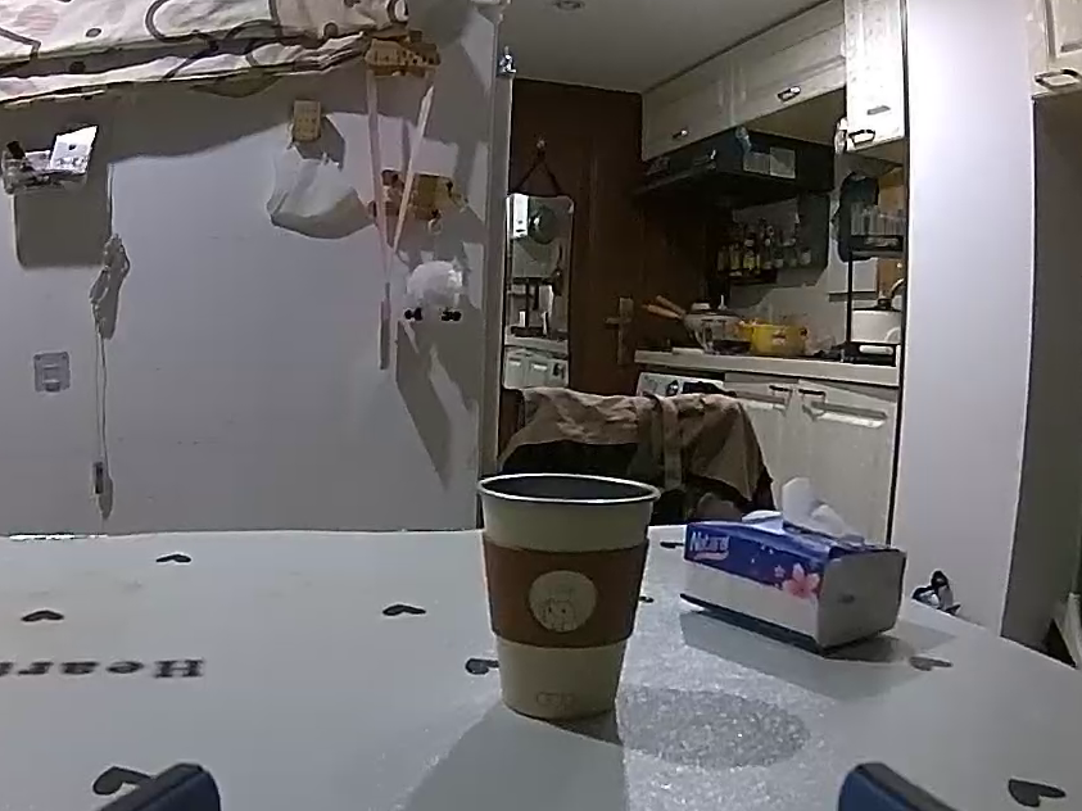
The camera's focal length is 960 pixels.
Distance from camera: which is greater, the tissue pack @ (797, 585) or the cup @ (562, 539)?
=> The tissue pack.
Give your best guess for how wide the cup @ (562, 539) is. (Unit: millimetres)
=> About 68 millimetres.
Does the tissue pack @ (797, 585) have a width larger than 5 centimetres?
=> Yes.
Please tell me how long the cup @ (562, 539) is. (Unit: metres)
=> About 0.120 metres.
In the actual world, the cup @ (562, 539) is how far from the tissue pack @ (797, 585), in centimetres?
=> About 19.6 centimetres.
